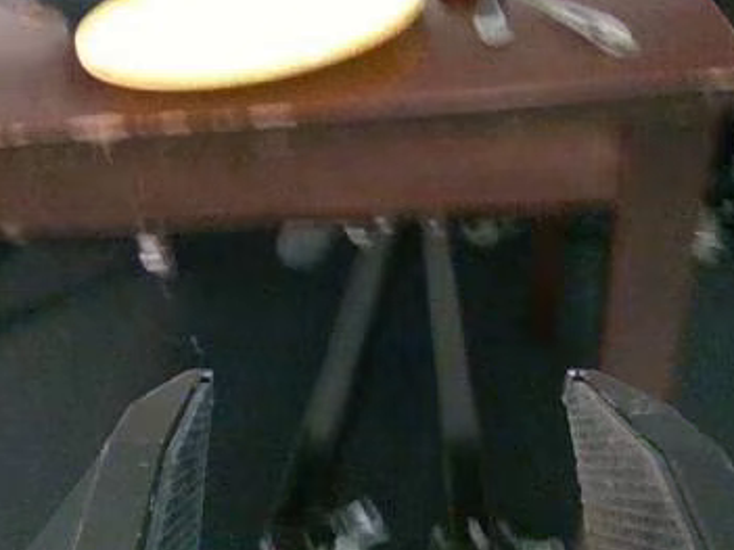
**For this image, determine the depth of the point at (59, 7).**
Looks like 0.564 m.

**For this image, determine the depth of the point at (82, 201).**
Looks like 0.470 m.

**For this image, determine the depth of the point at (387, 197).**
Looks like 0.450 m.

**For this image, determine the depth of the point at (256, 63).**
Looks like 0.452 m.

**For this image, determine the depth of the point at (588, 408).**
Looks like 0.106 m.

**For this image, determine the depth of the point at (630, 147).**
Looks like 0.434 m.

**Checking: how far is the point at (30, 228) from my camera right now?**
Estimated at 0.485 m.

